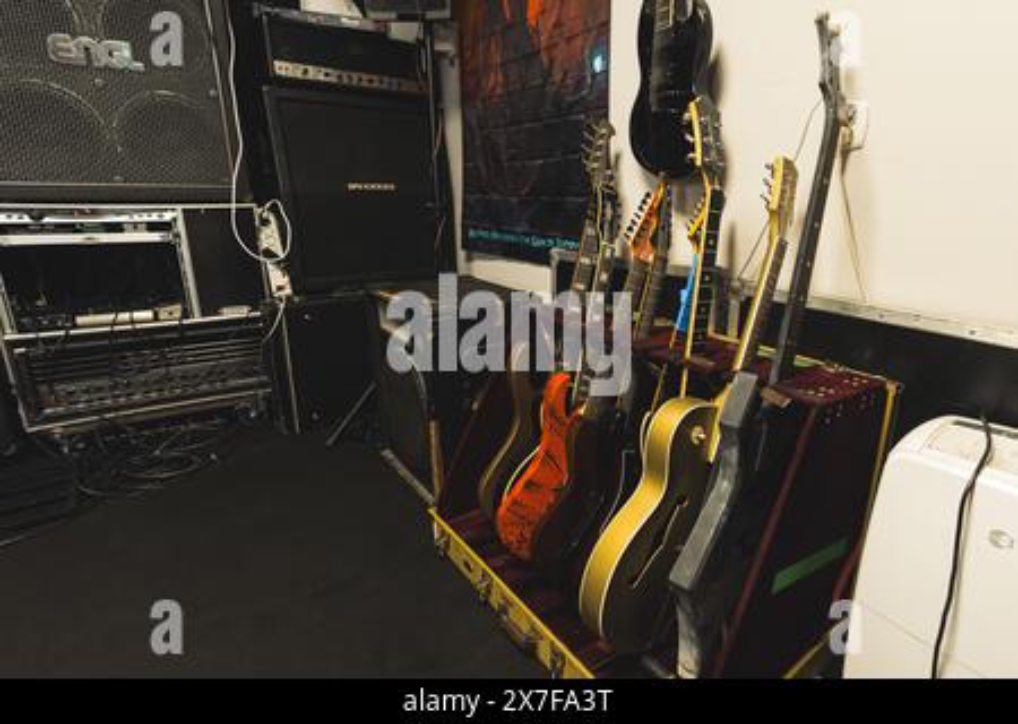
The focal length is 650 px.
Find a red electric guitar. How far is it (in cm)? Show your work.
Pixel: (577, 426)
Endpoints: (532, 562), (668, 186)
Span in pixels = sqrt((668 - 532)**2 + (562 - 186)**2) = 400 px
Real span ~ 84.0 cm
Distance = focal length * real span / span in pixels = 650 * 84.0 / 400 = 136.5 cm
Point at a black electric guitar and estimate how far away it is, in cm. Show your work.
Pixel: (747, 431)
Endpoints: (688, 675), (829, 19)
Span in pixels = sqrt((829 - 688)**2 + (675 - 19)**2) = 671 px
Real span ~ 104.4 cm
Distance = focal length * real span / span in pixels = 650 * 104.4 / 671 = 101.1 cm
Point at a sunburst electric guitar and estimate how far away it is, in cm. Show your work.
Pixel: (582, 288)
Endpoints: (492, 519), (614, 130)
Span in pixels = sqrt((614 - 492)**2 + (519 - 130)**2) = 408 px
Real span ~ 95.2 cm
Distance = focal length * real span / span in pixels = 650 * 95.2 / 408 = 151.7 cm
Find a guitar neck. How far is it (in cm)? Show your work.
Pixel: (808, 252)
Endpoints: (777, 383), (833, 105)
Span in pixels = sqrt((833 - 777)**2 + (383 - 105)**2) = 284 px
Real span ~ 49.2 cm
Distance = focal length * real span / span in pixels = 650 * 49.2 / 284 = 112.6 cm
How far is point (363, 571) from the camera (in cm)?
156.9
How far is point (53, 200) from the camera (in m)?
1.959
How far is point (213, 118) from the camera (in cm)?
213.3
